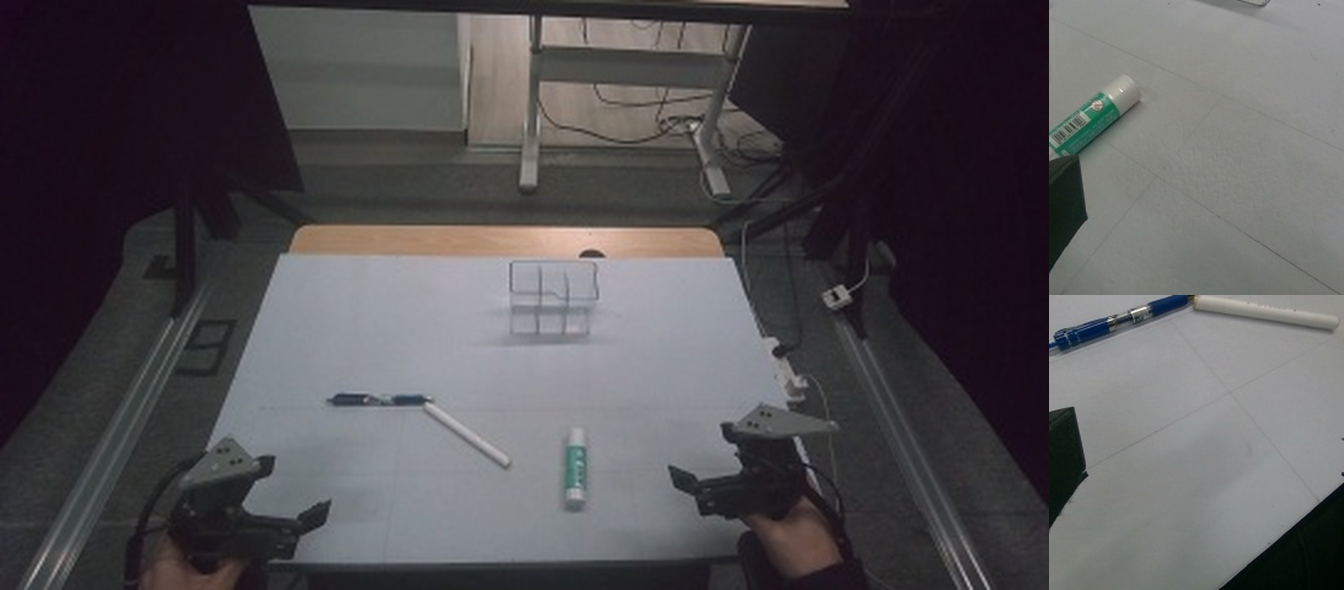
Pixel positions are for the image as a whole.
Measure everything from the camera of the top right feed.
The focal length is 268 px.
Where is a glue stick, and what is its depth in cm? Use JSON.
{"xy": [1084, 118], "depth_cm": 20.4}
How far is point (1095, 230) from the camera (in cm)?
18.5
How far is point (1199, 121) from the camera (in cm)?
22.5
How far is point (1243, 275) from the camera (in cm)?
16.3
